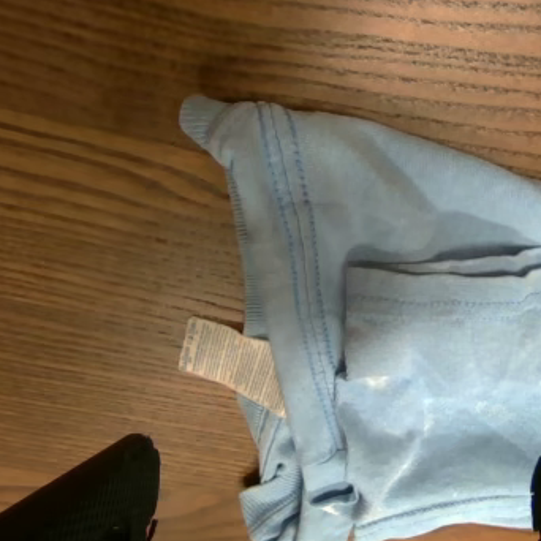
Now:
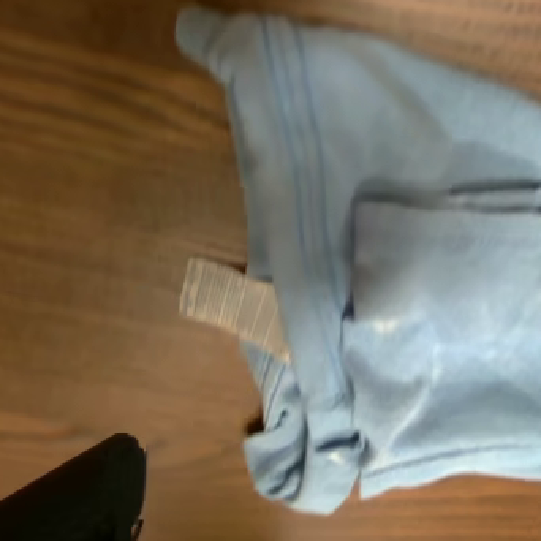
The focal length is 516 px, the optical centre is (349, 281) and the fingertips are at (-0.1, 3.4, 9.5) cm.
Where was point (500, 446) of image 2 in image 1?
[493, 497]
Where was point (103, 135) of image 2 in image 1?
[111, 205]
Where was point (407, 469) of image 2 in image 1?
[401, 520]
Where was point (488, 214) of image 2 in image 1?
[471, 277]
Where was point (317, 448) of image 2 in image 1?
[312, 500]
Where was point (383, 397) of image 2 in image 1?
[376, 451]
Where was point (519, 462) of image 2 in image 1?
[512, 513]
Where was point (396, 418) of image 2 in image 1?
[389, 470]
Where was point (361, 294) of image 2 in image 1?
[352, 352]
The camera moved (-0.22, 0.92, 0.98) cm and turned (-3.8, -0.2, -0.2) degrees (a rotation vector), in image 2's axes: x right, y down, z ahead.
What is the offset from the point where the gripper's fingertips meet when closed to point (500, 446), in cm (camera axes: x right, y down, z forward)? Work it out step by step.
Match in image 1: (493, 497)
Lens distortion: small, but the parallax is too slight for a reliable depth
Depth ≈ 23.1 cm
Right of the camera = (x − centre x) × depth / focal length = (500 − 349) × 23.1 / 516 = 6.8 cm
Down from the camera = (y − centre y) × depth / focal length = (446 − 281) × 23.1 / 516 = 7.4 cm
Offset = (right, down, depth) − fingertips = (6.8, 7.4, 23.1) − (-0.1, 3.4, 9.5) = (6.9, 4.0, 13.6) cm
Would the fingertips close on that exact spot? no
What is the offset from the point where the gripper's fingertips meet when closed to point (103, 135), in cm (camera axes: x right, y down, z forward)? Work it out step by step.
Match in image 1: (111, 205)
Lens distortion: small
Corrected for the turn = (111, 205) rotated by (3.8, 0.2, 0.2) degrees = (111, 169)
Shift in y = 169 − 135 = 34 px
Pixels from centre = 169 − 281 = -112 px
Depth = (focal length × move down − pixels from centre × move ahead) / shift = (516 × 0.92 − (-112) × 0.98) / 34 = (474.72 − (-109.76)) / 34 = 584.48 / 34 = 17.2 cm
Right of the camera = (x − centre x) × depth / focal length = (103 − 349) × 17.2 / 516 = -8.2 cm
Down from the camera = (y − centre y) × depth / focal length = (135 − 281) × 17.2 / 516 = -4.9 cm
Offset = (right, down, depth) − fingertips = (-8.2, -4.9, 17.2) − (-0.1, 3.4, 9.5) = (-8.1, -8.3, 7.7) cm
Would the fingertips close on that exact spot? no
